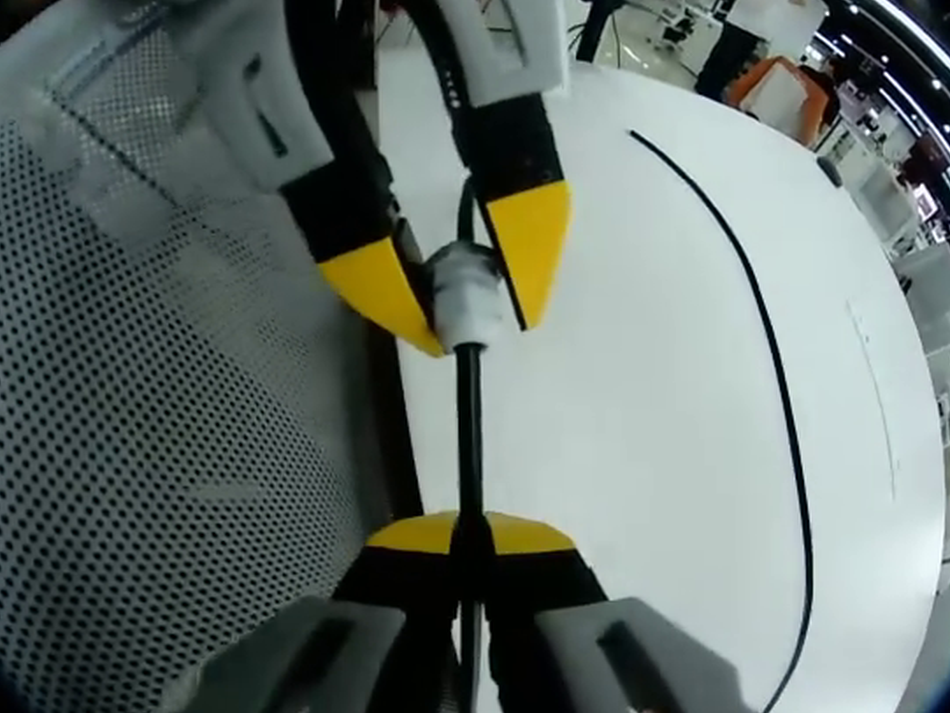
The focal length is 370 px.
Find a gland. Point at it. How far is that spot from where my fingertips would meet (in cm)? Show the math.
Where the fingertips would meet: at (490, 521), depth ≈ 12.5 cm
Gland: at (457, 294), depth ≈ 9.6 cm
Forward = object depth - fingertip depth = 9.6 - 12.5 = -2.9 cm
Right of the fingertips ≈ -1.0 cm
Down from the fingertips ≈ -7.7 cm
Distance = √(forward² + right² + down²) = √((-2.9)² + (-1.0)² + (-7.7)²) = 8.3 cm
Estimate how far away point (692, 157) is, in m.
0.346
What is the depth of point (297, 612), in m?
0.047
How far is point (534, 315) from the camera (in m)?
0.104
